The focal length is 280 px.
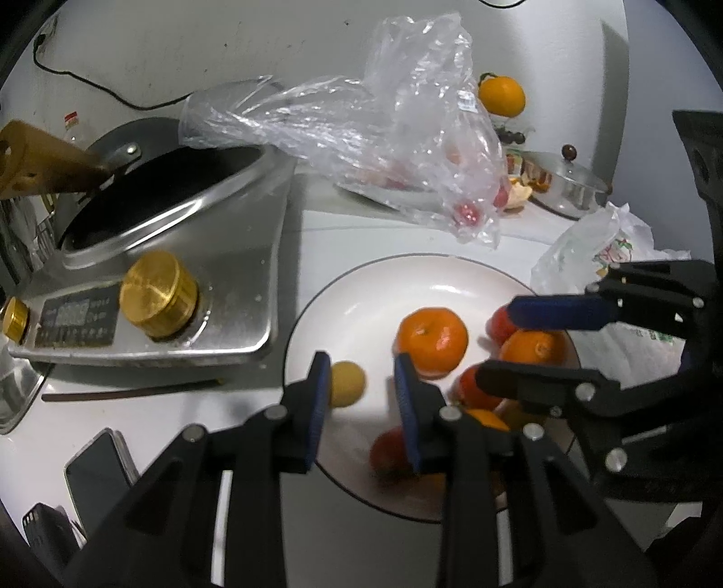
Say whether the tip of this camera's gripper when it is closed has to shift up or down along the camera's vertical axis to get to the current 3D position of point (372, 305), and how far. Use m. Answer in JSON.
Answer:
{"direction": "up", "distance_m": 0.025}

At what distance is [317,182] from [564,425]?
1.434ft

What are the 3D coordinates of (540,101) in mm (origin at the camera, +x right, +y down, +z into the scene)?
(472, -499, 474)

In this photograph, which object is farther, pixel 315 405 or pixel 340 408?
pixel 340 408

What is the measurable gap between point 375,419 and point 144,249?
18.5 cm

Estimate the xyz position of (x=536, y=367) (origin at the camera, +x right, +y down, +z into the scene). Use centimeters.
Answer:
(6.7, 2.8, 8.7)

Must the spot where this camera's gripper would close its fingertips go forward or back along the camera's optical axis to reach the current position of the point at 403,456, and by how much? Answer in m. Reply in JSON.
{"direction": "back", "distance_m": 0.028}

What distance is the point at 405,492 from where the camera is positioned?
97 millimetres

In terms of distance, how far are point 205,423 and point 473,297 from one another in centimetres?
20.6

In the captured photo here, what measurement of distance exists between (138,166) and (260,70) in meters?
0.322

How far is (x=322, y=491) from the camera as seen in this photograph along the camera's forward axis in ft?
0.377

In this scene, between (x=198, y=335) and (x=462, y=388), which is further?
(x=462, y=388)

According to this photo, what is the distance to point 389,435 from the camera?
11.4 cm

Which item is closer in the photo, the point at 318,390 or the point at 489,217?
the point at 318,390

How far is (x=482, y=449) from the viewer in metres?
0.061

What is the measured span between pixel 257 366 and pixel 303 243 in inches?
5.91

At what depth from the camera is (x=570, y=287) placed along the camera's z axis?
0.665 feet

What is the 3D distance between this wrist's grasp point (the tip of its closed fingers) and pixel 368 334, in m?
0.053

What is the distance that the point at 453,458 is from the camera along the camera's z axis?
6.3 cm

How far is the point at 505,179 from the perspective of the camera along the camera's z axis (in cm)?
30.9

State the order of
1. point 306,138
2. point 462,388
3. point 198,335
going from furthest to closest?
point 306,138 > point 462,388 > point 198,335

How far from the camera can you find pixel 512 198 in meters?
0.318

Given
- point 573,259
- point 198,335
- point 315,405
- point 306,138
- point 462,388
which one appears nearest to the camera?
point 315,405

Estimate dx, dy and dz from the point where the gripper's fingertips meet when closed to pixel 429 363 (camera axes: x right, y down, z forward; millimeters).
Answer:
(37, 2, 8)

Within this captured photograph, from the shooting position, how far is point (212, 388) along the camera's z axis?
16.1cm

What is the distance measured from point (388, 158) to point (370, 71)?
0.107m

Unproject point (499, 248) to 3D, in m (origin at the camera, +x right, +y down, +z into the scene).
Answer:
(0.152, -0.048, 0.271)
